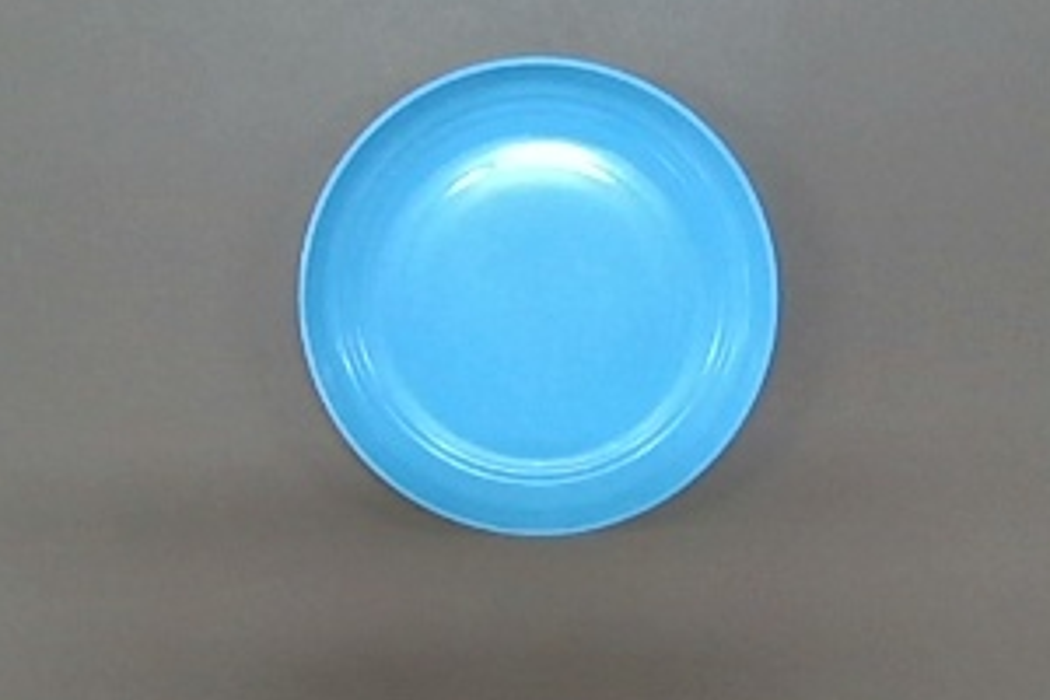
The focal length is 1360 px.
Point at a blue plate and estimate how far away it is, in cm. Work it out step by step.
Position in the image: (537, 271)
Edges: (539, 57), (539, 533)
Size in the image = 533 - 57 = 476 px
Real size ≈ 19.8 cm
Distance = focal length * real size / size in the image = 1360 * 19.8 / 476 = 56.6 cm
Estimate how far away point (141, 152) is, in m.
0.571
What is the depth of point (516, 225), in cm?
57.4
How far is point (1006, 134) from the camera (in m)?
0.577
